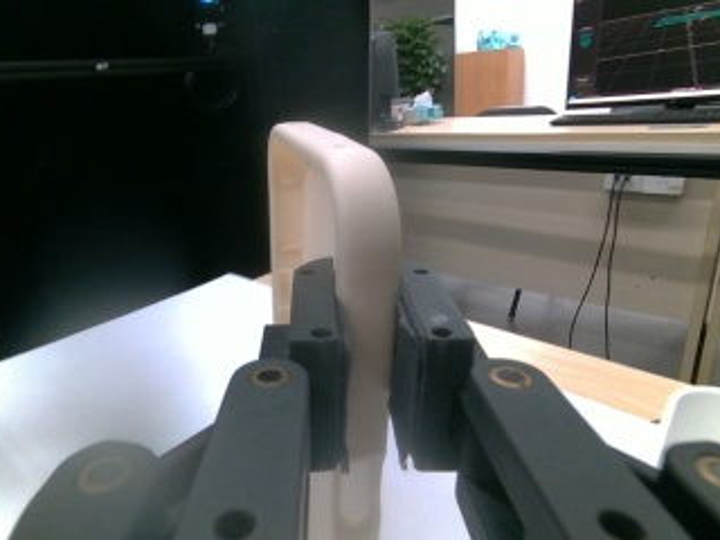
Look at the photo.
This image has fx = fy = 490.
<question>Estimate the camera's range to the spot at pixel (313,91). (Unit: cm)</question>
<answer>About 143.4 cm from the camera.</answer>
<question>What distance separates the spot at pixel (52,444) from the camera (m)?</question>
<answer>Looks like 0.371 m.</answer>
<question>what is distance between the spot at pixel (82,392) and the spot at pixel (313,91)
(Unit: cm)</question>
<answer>Just about 119.2 cm.</answer>
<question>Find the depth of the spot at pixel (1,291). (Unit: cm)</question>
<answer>Approximately 114.8 cm.</answer>
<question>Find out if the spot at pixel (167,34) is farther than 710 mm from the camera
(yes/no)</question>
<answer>Yes.</answer>
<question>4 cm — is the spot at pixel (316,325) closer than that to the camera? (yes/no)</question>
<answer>No.</answer>
